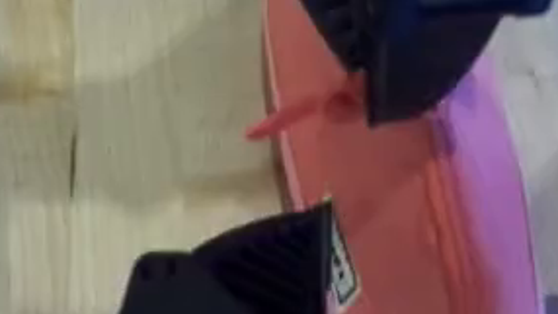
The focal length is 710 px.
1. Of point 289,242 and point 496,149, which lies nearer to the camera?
point 289,242
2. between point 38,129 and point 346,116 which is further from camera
point 38,129
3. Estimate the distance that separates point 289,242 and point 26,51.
21.2 cm
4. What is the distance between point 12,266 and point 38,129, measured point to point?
6.2 cm
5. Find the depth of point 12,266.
28.5 cm
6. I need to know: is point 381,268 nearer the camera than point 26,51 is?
yes
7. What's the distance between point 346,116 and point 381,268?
4.8 cm
